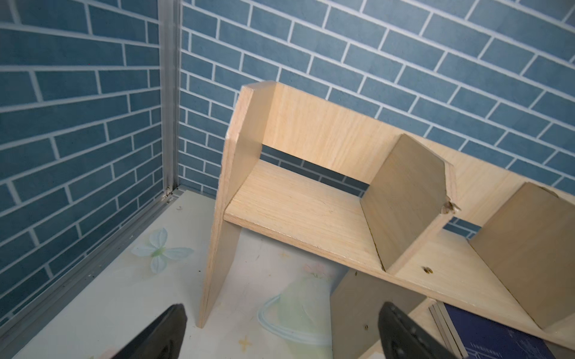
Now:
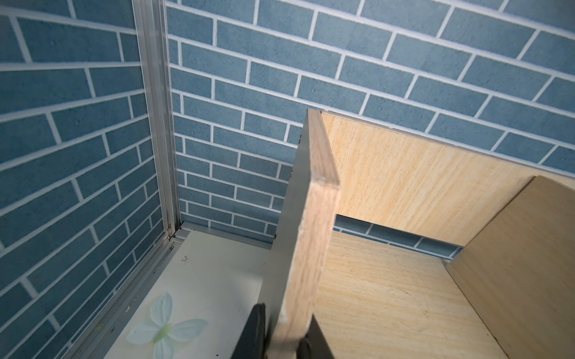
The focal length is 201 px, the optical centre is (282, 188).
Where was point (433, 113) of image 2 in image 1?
[378, 106]
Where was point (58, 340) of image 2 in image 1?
[79, 247]
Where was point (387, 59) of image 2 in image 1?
[344, 62]
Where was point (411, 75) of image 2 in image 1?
[362, 76]
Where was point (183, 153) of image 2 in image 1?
[185, 123]
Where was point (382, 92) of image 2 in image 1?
[340, 87]
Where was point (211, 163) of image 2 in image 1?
[207, 134]
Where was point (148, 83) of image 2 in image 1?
[163, 62]
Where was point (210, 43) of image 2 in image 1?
[214, 37]
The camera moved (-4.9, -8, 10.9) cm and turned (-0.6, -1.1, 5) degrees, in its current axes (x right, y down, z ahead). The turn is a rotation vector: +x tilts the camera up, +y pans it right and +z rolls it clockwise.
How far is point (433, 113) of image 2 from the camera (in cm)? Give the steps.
Same point in image 1: (378, 106)
Lens distortion: small
Without the rotation = (378, 106) rotated by (0.6, 1.1, -5) degrees = (375, 94)
Parallax in x = 375 − 433 = -58 px
Pixels from centre = 375 − 282 = 93 px
Depth = (focal length × move right − pixels from centre × move ahead) / parallax = (201 × (-4.9) − 93 × 10.9) / (-58) = (-984.9 − 1013.7) / (-58) = -1998.6 / (-58) = 34.5 cm
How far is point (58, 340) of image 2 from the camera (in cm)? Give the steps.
Same point in image 1: (79, 247)
Lens distortion: small, but non-square pixels can throw off triangulation
Estimated depth ≈ 31.3 cm
